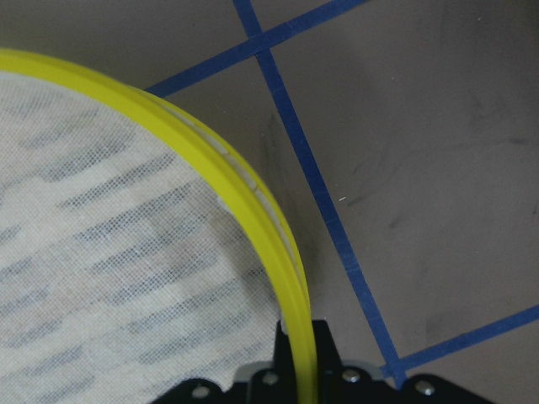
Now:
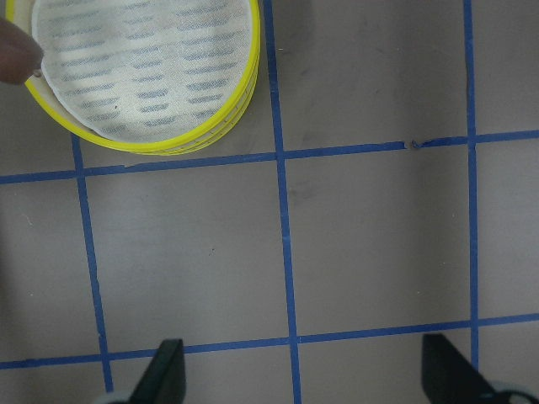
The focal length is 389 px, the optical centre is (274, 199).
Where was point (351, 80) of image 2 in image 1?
[482, 208]
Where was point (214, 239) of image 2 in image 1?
out of view
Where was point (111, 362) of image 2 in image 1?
out of view
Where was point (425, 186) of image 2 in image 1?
out of view
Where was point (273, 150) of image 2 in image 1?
[380, 362]
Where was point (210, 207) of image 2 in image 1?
out of view
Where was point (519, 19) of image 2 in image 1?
out of view
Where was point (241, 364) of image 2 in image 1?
out of view
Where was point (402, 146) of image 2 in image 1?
out of view
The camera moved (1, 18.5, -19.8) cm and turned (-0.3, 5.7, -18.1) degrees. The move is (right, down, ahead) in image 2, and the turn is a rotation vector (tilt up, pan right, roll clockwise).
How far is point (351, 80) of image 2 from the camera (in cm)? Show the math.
In image 1: (482, 208)
Lens distortion: small
With the camera's turn undone = (482, 208) rotated by (0.3, -5.7, 18.1) degrees = (423, 261)
Parallax in y = 261 - 80 = 181 px
Pixels from centre = 261 - 199 = 62 px
Depth = (focal length * move down - pixels from centre * move ahead) / parallax = (389 * 18.5 - 62 * (-19.8)) / 181 = (7196.5 - (-1227.6)) / 181 = 8424.1 / 181 = 46.5 cm
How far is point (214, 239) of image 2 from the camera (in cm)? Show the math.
In image 1: out of view, so can't triangulate
Depth: about 48.5 cm
